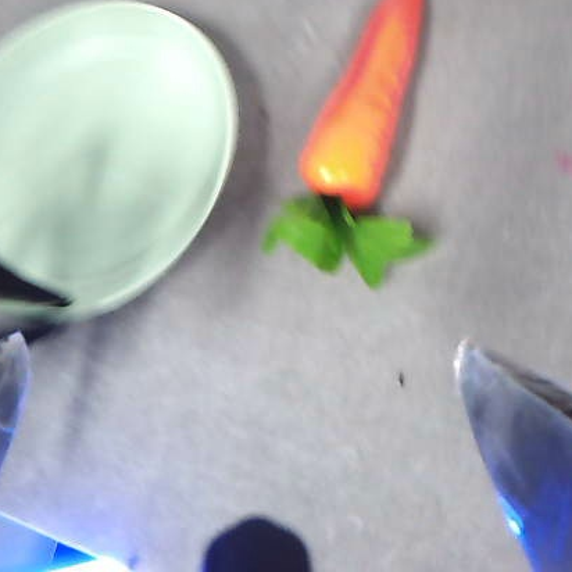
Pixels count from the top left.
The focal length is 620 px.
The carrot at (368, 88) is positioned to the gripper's right.
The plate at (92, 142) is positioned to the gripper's left.
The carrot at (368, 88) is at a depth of 12 in.
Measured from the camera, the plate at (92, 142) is 15 in away.
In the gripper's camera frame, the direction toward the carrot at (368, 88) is up.
